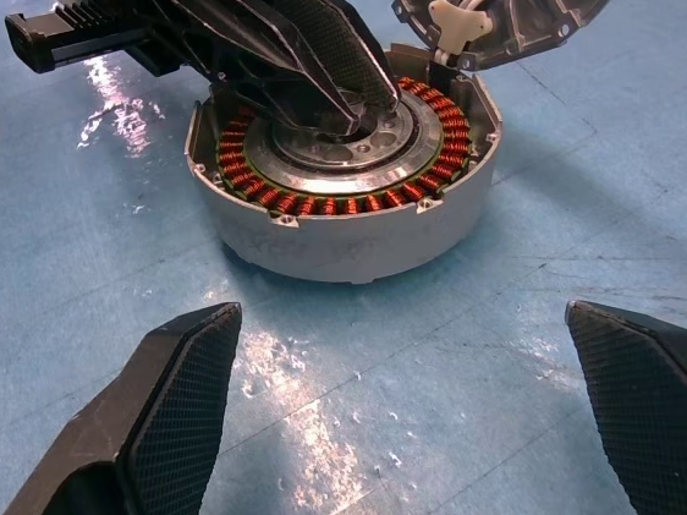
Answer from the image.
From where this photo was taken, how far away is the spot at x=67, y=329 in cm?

Around 14.3 cm

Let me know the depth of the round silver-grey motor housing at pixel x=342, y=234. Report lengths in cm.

Around 12.2 cm

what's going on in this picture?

a black gripper is reaching into the middle of an opened round motor with copper coils, sitting on a scuffed blue surface.

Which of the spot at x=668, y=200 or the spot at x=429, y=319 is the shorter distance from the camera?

The spot at x=429, y=319

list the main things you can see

open motor with copper coils, black gripper parts, black cover piece, blue floor

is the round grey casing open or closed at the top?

it's open at the top.

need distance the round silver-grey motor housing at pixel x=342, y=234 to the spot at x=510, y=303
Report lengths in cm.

Around 5.5 cm

